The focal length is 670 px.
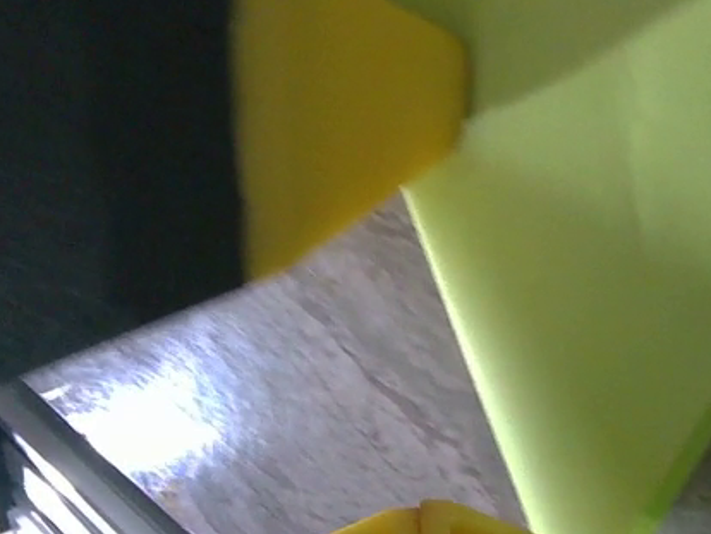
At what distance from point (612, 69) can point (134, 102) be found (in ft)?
0.178

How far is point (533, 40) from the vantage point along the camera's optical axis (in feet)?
0.280

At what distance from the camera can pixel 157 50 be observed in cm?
6.5

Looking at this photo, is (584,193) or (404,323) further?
(404,323)

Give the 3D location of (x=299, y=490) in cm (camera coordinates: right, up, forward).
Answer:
(-1.3, -5.2, 15.6)

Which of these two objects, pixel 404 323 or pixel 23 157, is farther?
pixel 404 323

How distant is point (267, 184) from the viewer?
71 millimetres

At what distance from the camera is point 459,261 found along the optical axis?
10.4 centimetres

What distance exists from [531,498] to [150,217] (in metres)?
0.076

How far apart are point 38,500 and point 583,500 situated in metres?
0.282

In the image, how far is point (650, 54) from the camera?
7.6cm

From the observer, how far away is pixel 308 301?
133 millimetres

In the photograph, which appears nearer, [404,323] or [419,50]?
[419,50]

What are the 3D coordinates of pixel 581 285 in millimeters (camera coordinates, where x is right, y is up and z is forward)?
(31, -3, 91)

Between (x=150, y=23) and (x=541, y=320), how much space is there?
6.4 centimetres

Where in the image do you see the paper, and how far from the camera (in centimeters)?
(636, 267), 8.4 centimeters

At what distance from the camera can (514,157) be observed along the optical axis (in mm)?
92

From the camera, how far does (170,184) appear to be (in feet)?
0.227
